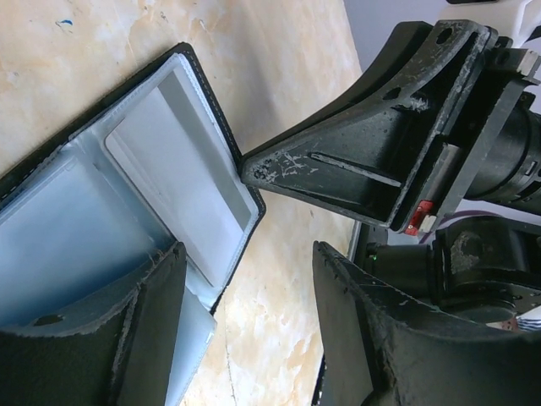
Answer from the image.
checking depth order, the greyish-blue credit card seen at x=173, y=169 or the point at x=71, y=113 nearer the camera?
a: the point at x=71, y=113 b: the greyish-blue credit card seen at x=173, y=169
a
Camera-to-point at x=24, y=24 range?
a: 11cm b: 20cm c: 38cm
a
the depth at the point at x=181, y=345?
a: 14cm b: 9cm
a
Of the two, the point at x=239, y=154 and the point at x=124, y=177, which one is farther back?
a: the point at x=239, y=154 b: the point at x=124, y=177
a
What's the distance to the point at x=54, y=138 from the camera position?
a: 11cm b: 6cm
a
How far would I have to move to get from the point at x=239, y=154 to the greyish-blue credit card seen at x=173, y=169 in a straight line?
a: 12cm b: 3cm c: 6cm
c
